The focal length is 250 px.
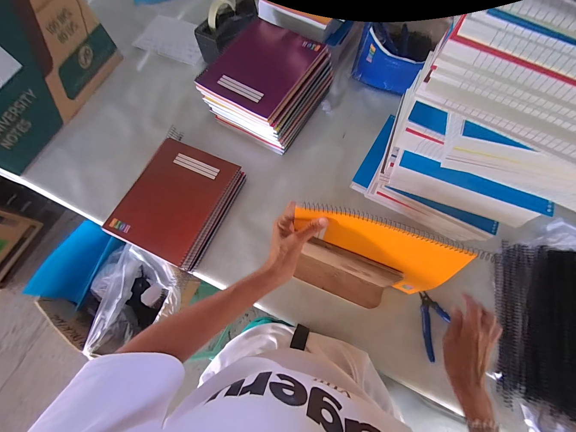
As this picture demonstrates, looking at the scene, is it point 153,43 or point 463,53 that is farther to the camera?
point 153,43

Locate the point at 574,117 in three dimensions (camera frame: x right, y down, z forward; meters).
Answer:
(0.242, -0.083, 0.215)

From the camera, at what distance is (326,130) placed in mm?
626

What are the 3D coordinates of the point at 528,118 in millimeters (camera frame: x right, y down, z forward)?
(214, -87, 227)

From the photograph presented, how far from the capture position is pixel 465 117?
251 millimetres

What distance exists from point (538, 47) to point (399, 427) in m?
0.360

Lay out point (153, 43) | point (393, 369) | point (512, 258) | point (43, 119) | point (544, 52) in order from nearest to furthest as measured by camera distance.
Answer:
point (544, 52), point (393, 369), point (512, 258), point (43, 119), point (153, 43)

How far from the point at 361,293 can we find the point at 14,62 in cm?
83.0

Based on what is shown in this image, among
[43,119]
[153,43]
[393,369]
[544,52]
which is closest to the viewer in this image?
[544,52]

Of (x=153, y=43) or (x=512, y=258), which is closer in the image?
(x=512, y=258)

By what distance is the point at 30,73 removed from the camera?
536mm

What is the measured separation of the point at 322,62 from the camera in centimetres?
57.5

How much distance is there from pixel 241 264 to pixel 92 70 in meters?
0.624

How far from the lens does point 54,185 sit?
0.590 metres

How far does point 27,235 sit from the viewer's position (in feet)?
3.919

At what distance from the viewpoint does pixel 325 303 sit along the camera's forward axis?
0.503m

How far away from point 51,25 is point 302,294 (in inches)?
30.25

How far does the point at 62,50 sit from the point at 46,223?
112.8 centimetres

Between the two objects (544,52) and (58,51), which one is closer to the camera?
(544,52)

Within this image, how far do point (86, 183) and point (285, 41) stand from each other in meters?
0.567

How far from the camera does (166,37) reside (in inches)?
28.33

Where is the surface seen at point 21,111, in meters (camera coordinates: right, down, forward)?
(-0.574, -0.226, 0.546)

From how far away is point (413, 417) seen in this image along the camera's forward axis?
659 mm
